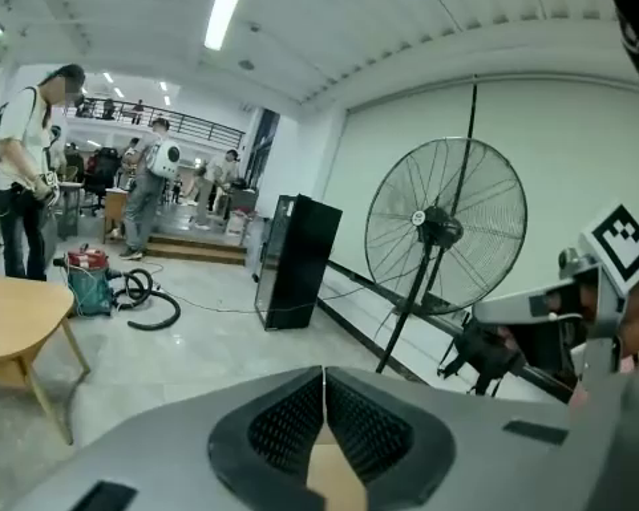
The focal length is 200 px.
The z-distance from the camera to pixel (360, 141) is 231.0 cm.
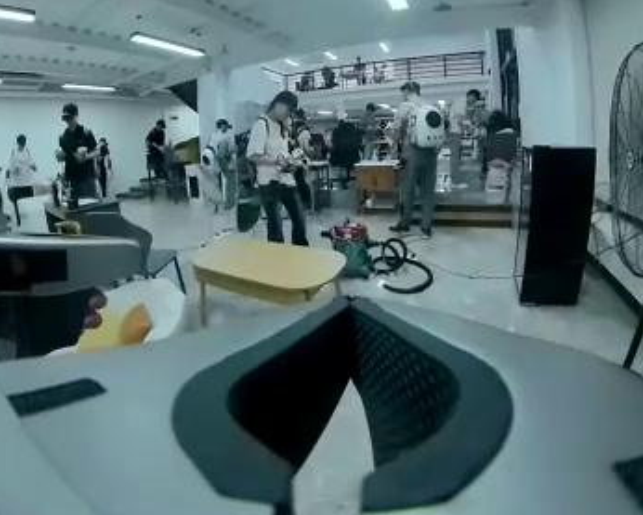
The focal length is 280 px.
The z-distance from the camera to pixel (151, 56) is 355.6 cm.
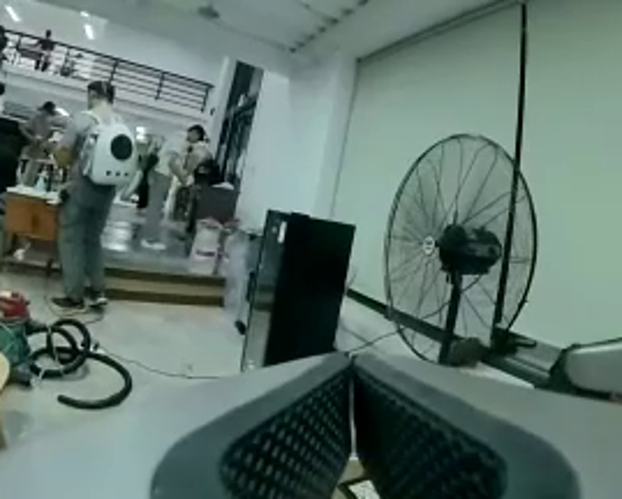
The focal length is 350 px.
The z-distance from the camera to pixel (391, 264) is 143.6 cm.
